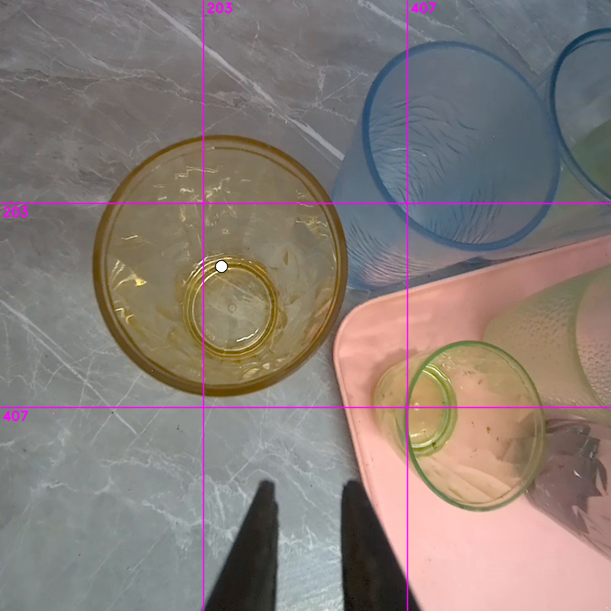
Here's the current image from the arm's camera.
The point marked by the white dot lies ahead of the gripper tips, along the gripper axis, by 0.183 metres.
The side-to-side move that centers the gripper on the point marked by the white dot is 0.060 metres to the left.
